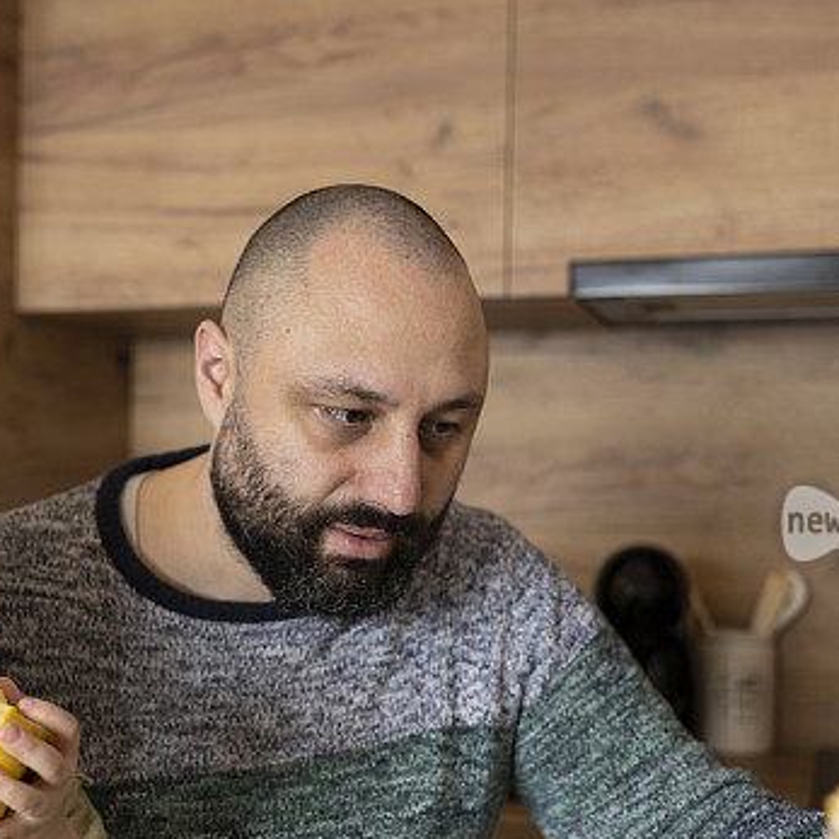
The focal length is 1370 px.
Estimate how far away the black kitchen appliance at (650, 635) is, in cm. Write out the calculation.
Edge pixels: (596, 578), (702, 728)
True size ≈ 26.8 cm
Apparent size = sqrt((702 - 596)^2 + (728 - 578)^2) = 184 px
Distance = focal length * true size / apparent size = 1370 * 26.8 / 184 = 199.5 cm
